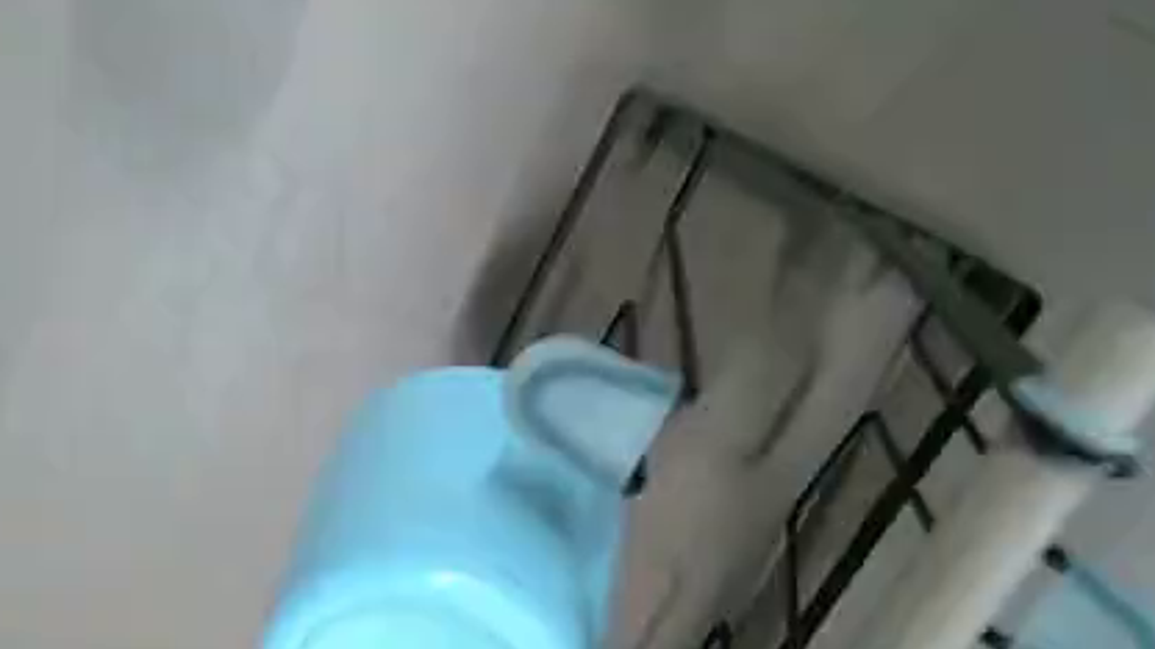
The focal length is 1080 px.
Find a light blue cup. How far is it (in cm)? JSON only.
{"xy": [434, 636], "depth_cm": 17.6}
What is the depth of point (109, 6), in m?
0.306
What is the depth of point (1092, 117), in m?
0.296
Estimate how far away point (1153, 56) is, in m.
0.289
